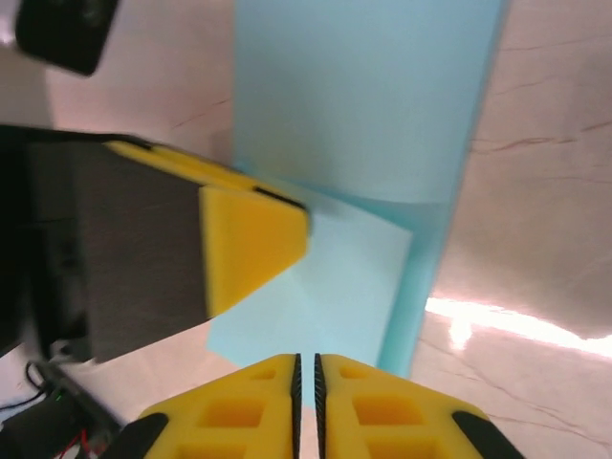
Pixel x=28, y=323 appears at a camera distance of 10.2 centimeters.
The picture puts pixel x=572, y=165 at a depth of 9.1 centimeters.
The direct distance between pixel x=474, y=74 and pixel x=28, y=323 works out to 13.8 centimeters.
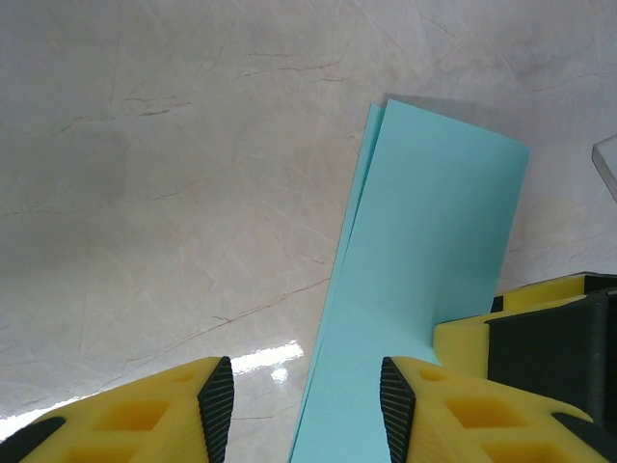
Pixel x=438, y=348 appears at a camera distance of 17.7 centimeters.
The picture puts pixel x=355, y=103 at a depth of 16.2 centimeters.
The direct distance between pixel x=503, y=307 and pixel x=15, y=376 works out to 22.2 centimeters.
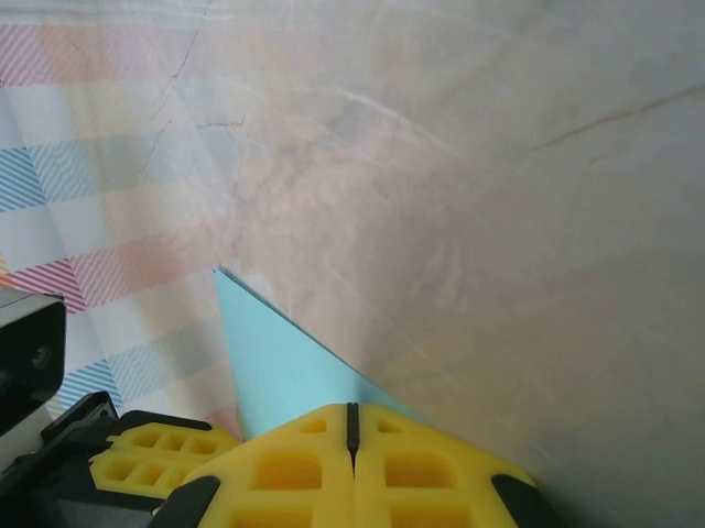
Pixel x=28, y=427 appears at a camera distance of 17.4 centimeters.
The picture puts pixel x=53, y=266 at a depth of 65.8 centimeters.
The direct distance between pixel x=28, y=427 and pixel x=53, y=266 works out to 58.5 centimeters.
